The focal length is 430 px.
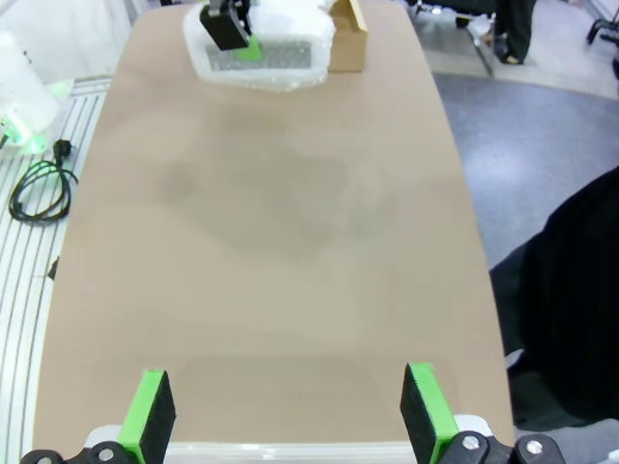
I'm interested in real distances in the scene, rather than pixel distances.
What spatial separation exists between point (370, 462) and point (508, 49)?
2.529 meters

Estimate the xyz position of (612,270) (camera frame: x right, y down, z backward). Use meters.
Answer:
(0.404, 0.044, -0.479)

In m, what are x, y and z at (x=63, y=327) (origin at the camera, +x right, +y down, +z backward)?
(-0.322, 0.123, -0.500)

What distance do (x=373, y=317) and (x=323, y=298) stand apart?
0.066 metres

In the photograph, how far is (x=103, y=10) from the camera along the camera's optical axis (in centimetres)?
161.1

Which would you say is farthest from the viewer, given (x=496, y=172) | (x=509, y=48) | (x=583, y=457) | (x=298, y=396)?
(x=509, y=48)

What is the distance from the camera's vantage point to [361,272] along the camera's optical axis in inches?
21.84

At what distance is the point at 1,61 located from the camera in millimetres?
659

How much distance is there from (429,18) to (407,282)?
7.863ft

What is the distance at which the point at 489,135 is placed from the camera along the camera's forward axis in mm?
1916

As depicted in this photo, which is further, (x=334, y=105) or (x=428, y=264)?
(x=334, y=105)

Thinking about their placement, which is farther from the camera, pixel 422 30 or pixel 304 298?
pixel 422 30

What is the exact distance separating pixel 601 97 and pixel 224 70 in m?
2.731

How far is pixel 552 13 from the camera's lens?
8.908ft

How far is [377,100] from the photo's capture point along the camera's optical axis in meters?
0.715

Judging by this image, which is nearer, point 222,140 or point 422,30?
point 222,140

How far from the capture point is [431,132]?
682 mm

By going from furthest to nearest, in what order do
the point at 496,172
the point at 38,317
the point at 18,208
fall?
the point at 496,172 > the point at 18,208 > the point at 38,317

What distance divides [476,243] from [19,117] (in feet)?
2.997

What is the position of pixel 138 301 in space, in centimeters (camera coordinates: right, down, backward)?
(-21.8, 8.8, -52.4)

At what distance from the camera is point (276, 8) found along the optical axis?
0.408m

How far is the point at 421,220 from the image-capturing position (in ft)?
1.960

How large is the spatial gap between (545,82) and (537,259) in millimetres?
2041
